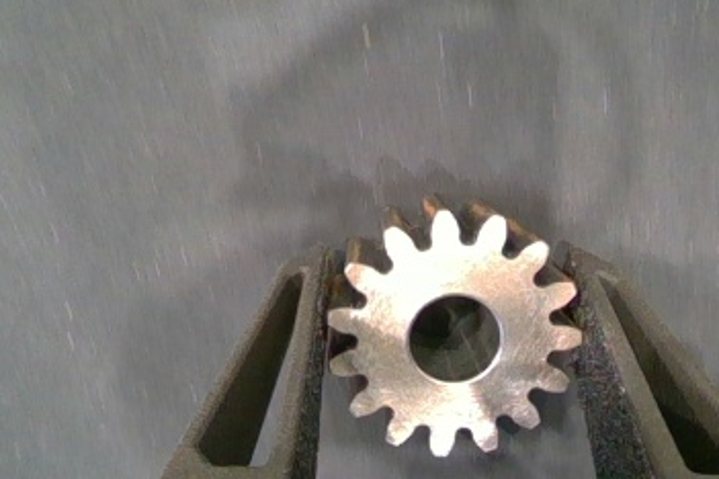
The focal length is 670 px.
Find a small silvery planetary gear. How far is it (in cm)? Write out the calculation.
Pixel: (455, 330)
Opposite edges: (426, 426), (488, 209)
Size in pixels = √((488 − 426)² + (426 − 209)²) = 226 px
Real size ≈ 3.8 cm
Distance from the camera = focal length × real size / size in pixels = 670 × 3.8 / 226 = 11.3 cm
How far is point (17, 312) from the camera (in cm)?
12.8
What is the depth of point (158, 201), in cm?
12.4
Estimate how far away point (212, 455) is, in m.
0.081
